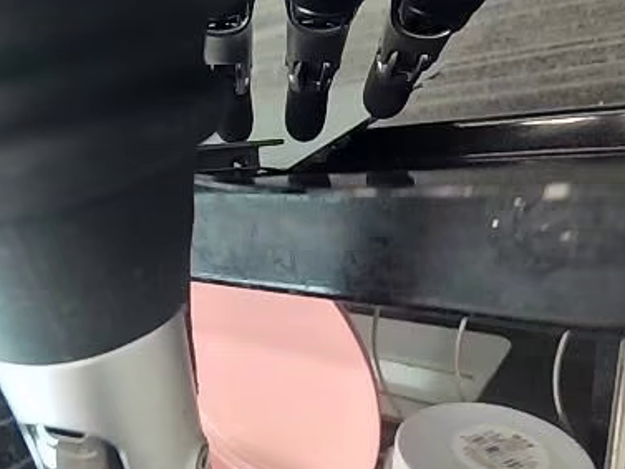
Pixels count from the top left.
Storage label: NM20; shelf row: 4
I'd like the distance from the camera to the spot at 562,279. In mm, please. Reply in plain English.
In this image, the depth of the spot at 562,279 is roughly 74 mm.

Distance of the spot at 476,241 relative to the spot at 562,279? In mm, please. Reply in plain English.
The straight-line distance between the spot at 562,279 and the spot at 476,241 is 12 mm.

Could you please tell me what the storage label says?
The storage label is NM20.

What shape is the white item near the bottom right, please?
It is round, with a flat circular face.

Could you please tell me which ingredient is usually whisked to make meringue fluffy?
Egg whites

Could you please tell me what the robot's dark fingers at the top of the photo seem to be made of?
They seem to be made of black plastic or rubber, with some small metal parts at the joints.

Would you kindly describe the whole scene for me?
A robotic hand with black fingers reaches in from the top, and a thick black and silver part fills the left side. A glossy dark bar or edge runs across the middle of the view. Below it are a pink plate-like object, a white round item with a printed label, and some thin pale wire prongs like those of a rack.

